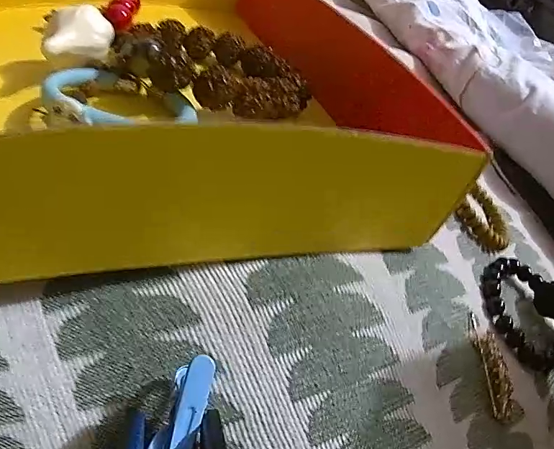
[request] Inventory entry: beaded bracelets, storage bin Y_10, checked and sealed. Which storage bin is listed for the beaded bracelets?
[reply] Bin Y_10
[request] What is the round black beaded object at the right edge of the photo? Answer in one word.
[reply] Bracelet
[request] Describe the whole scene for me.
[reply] An open yellow and red box sits on a patterned cloth, holding brown beaded items, a light blue ring and a few other small things. More beaded loops and a gold-coloured item lie on the cloth to the right, with white crumpled material behind them. A blue object stands out near the bottom of the view.
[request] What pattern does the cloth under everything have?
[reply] It has grey-green scalloped, leaf-like shapes on a pale, finely striped background.
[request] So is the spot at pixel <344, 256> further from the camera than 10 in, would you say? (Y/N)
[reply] N
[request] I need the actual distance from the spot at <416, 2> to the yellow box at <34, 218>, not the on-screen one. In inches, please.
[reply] 17.8 in
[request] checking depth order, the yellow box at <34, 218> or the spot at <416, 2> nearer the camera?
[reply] The yellow box
